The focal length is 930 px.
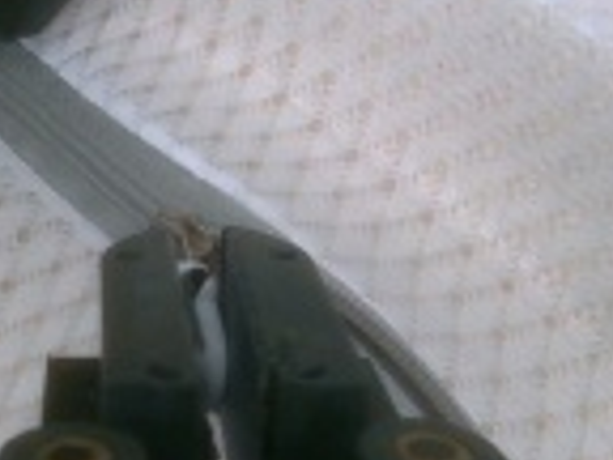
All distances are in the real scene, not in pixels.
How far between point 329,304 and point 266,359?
0.46 inches

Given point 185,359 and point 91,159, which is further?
point 91,159

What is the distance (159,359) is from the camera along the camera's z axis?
7.6cm

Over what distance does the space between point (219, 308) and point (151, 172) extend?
51 millimetres

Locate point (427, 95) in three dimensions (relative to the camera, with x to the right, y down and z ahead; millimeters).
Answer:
(17, -19, 141)

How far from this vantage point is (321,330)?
0.265 ft

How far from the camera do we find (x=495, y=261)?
135mm

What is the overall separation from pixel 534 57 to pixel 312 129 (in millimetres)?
32

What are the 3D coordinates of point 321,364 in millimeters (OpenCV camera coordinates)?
(1, 11, 76)

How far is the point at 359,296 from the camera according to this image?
0.444ft

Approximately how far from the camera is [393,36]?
14.3cm

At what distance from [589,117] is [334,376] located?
7.7 centimetres

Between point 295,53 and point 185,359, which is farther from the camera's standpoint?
point 295,53

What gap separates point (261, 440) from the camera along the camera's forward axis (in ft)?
0.245

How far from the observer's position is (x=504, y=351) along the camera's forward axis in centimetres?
13.2

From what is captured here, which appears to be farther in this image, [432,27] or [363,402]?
[432,27]

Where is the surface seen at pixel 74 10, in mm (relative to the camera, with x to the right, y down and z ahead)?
(-38, -36, 150)

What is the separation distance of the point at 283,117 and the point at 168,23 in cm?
2.5

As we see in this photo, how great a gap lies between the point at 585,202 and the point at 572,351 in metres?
0.020

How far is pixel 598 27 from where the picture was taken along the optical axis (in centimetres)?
14.0

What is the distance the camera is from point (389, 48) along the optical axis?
143 mm
